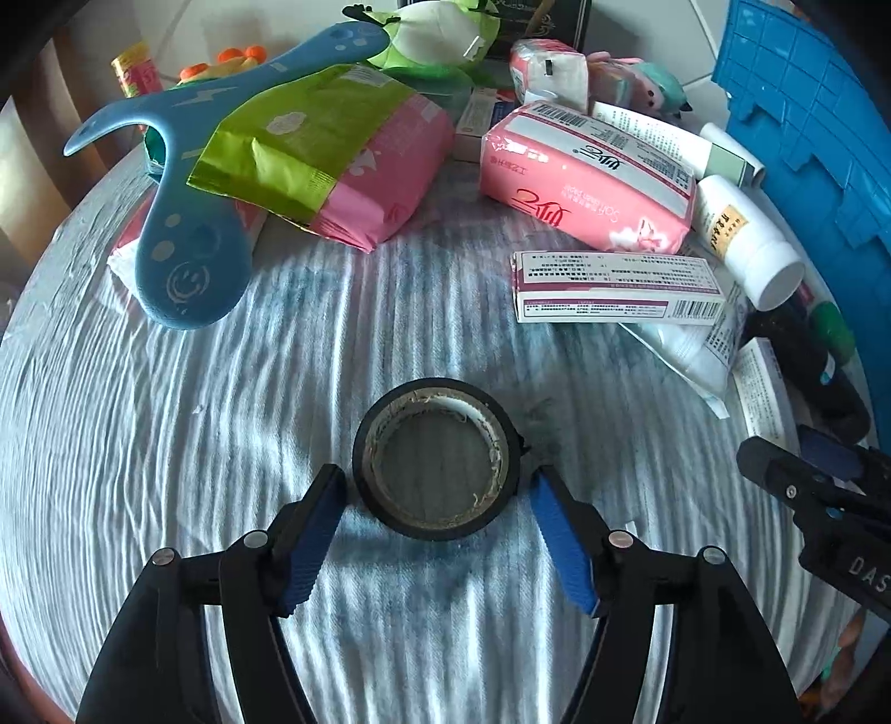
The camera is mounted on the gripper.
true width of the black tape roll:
56mm
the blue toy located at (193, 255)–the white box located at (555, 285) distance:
146mm
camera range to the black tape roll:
118mm
